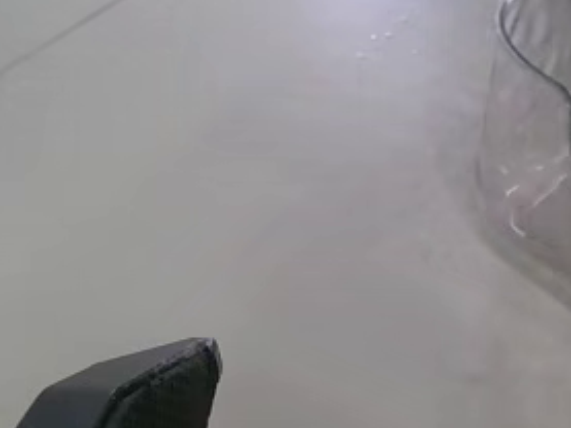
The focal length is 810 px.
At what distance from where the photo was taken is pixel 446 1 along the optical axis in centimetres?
39.7

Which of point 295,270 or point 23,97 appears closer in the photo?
point 295,270

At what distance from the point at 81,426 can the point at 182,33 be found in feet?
1.041

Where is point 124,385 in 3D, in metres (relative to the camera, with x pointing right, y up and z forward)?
(-0.015, -0.016, 0.079)

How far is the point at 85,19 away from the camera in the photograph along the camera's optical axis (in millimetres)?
381

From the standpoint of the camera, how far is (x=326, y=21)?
382mm

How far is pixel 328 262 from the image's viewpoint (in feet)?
0.881

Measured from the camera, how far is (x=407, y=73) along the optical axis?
35.0 cm

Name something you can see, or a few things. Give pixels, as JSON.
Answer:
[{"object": "clear bowl", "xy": [555, 204]}]

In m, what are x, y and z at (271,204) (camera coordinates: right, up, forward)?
(-0.004, 0.003, 0.290)

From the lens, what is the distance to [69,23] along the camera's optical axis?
0.378 m

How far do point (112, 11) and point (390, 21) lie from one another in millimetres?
124

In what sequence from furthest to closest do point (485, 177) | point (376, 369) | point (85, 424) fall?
point (485, 177) → point (376, 369) → point (85, 424)

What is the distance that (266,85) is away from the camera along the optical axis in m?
0.344

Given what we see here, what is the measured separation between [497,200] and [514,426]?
9.7 centimetres

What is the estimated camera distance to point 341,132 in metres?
0.320

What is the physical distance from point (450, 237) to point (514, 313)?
0.126 feet

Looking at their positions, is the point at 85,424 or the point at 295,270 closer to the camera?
the point at 85,424
